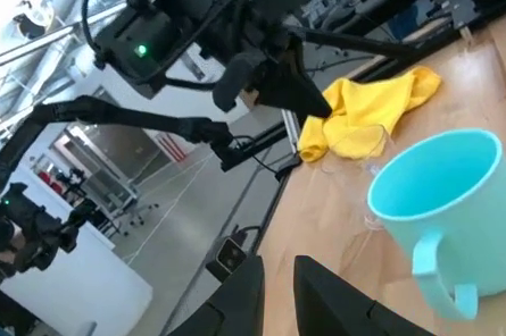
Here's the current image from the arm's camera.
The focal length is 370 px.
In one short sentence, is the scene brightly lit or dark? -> The scene is brightly lit.
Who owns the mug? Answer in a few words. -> Can't tell from the photo.
Should you shift left or right to be lined up with the cyan mug seen at (457,216)? Use a full sentence. -> To bring the tool in line with the cyan mug seen at (457,216), nudge it right.
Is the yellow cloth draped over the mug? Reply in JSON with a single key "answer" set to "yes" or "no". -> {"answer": "no"}
